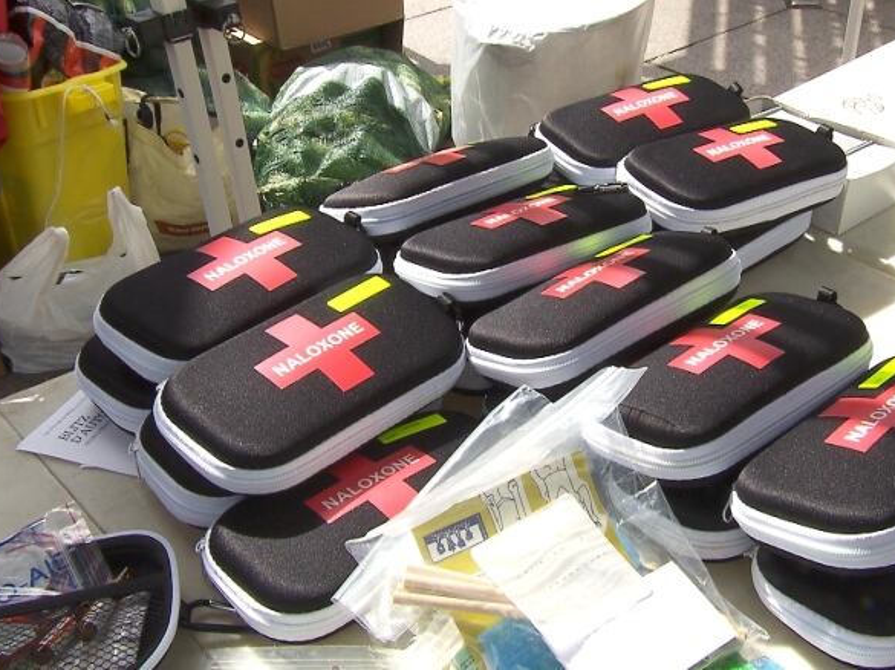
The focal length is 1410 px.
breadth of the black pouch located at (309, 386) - 9 centimeters.
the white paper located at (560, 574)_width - 8 centimeters.
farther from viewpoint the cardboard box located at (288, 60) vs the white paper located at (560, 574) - The cardboard box.
